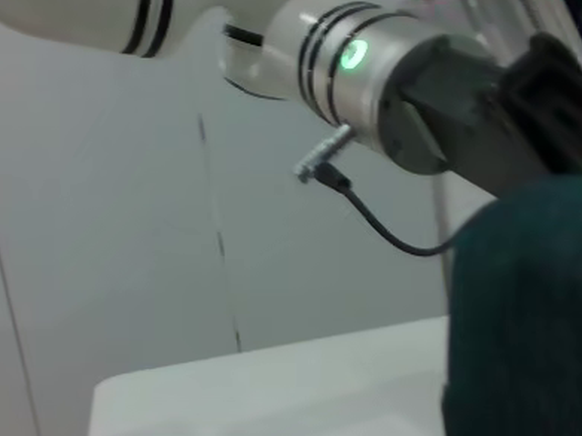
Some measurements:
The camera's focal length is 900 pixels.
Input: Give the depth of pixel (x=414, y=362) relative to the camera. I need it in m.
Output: 0.727 m
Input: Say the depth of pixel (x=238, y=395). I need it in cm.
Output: 69.8 cm
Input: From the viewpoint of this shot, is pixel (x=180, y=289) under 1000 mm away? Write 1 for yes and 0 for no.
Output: 0
